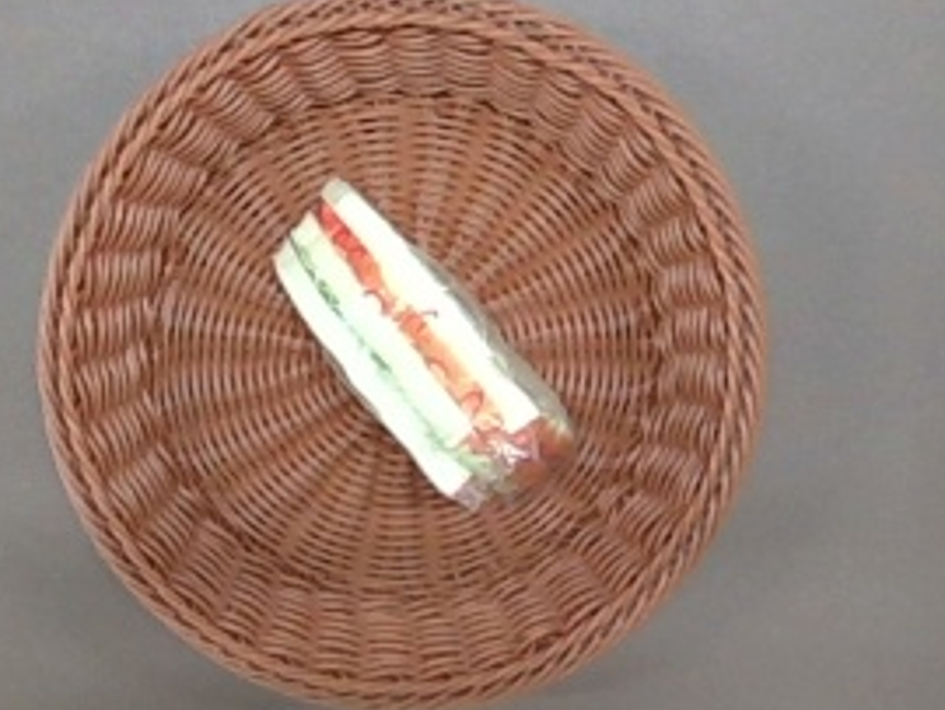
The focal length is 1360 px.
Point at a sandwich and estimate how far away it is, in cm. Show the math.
Position in the image: (411, 348)
Edge pixels: (358, 393), (463, 299)
Span in the image = sqrt((463 - 358)^2 + (393 - 299)^2) = 141 px
Actual span: about 5.2 cm
Distance = focal length * actual span / span in the image = 1360 * 5.2 / 141 = 50.2 cm
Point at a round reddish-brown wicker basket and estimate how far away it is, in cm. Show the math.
Position in the image: (162, 501)
Edge pixels: (145, 606), (660, 92)
Span in the image = sqrt((660 - 145)^2 + (606 - 92)^2) = 728 px
Actual span: about 29.3 cm
Distance = focal length * actual span / span in the image = 1360 * 29.3 / 728 = 54.7 cm
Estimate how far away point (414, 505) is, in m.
0.60
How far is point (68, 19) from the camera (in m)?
0.56
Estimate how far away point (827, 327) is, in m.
0.60
